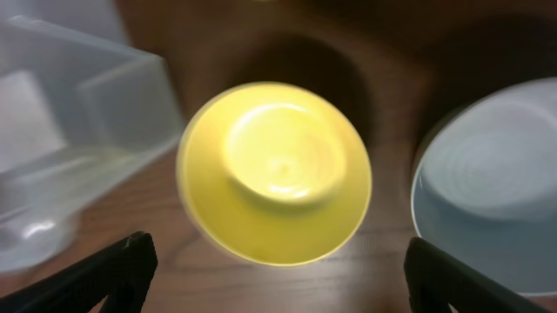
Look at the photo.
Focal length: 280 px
**Question:** distance camera the spot at (61, 142)
Report lengths in mm. Format: JSON
**Answer:** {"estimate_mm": 248}

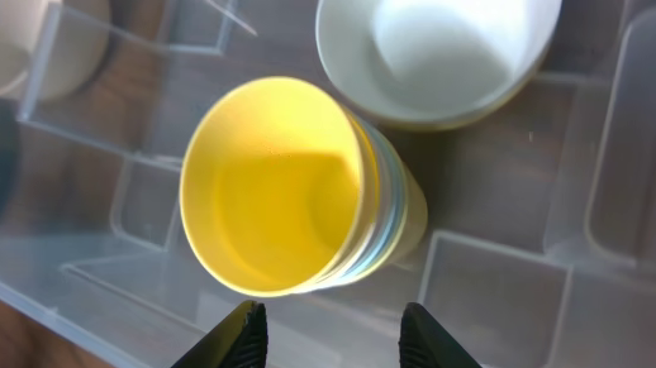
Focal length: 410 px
**Question:** distance camera the spot at (114, 320)
Report lengths in mm. Format: JSON
**Answer:** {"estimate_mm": 202}

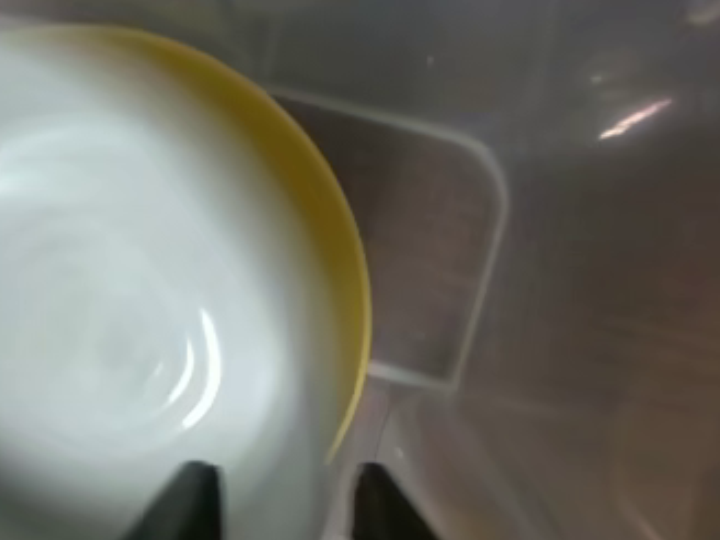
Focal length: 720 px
**Question:** distance camera the spot at (542, 472)
Report lengths in mm. Format: JSON
**Answer:** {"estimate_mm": 216}

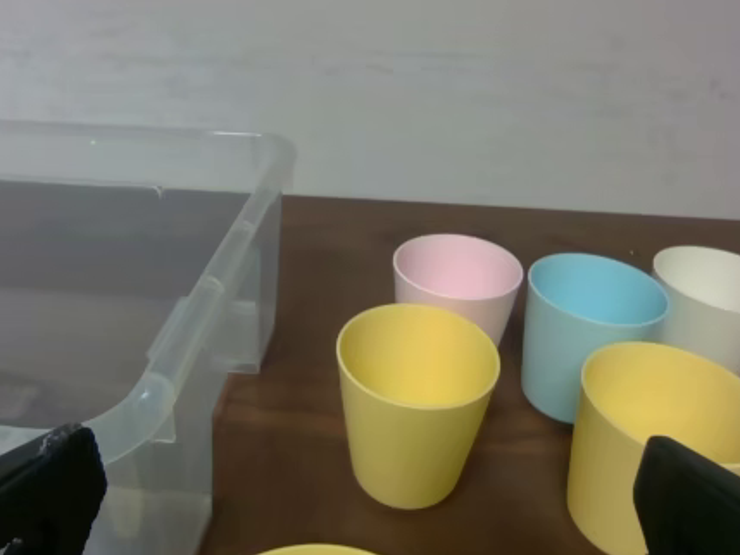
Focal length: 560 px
**Question:** distance camera the spot at (263, 323)
Report lengths in mm. Format: JSON
**Answer:** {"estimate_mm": 373}

